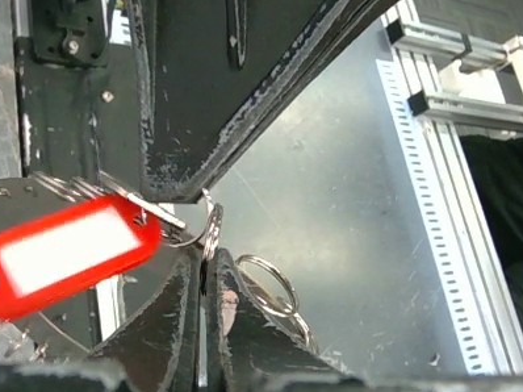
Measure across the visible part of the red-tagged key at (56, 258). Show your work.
Real size ≈ 1.9 cm
Edges: (41, 218), (70, 294)
Size in pixels = sqrt((70 - 41)^2 + (294 - 218)^2) = 81 px
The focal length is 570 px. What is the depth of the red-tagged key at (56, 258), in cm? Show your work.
Depth = focal length * real size / size in pixels = 570 * 1.9 / 81 = 13.4 cm
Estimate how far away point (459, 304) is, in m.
0.660
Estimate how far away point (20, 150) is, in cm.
46.7
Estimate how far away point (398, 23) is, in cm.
77.3
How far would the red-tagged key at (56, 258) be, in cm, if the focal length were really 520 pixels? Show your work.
Depth = focal length * real size / size in pixels = 520 * 1.9 / 81 = 12.2 cm
